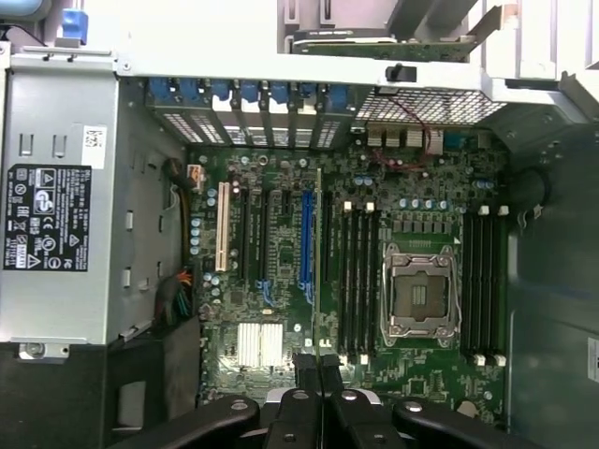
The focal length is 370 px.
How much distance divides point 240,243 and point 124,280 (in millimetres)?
139

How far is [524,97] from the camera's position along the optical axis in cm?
24.4

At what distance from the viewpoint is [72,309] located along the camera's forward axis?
22.1cm

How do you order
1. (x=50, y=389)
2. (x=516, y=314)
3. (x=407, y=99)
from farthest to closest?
1. (x=516, y=314)
2. (x=407, y=99)
3. (x=50, y=389)

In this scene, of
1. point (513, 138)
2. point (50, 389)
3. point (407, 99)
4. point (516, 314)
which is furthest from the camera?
point (516, 314)

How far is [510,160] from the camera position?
0.373m

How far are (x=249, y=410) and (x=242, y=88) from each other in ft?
0.705

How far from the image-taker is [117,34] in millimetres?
256

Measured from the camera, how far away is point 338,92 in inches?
10.01

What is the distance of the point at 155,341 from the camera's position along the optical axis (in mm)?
250

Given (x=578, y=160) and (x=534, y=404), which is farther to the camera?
(x=534, y=404)

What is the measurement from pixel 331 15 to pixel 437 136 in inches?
6.44

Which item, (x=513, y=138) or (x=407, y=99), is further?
(x=513, y=138)

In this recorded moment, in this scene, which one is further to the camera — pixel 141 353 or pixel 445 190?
pixel 445 190

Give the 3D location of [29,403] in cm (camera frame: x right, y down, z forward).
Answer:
(-16.0, 10.4, 21.7)

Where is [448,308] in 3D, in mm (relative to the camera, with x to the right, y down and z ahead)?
(151, 80, 370)

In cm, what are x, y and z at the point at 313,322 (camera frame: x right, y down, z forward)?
(1.4, 9.2, 36.3)

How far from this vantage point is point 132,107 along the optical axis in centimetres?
24.4

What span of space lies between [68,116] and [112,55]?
46 mm

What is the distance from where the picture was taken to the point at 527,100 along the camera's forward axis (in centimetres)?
24.4

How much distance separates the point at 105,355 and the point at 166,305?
81 mm

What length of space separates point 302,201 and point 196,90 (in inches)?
6.01

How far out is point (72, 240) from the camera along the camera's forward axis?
22.2cm
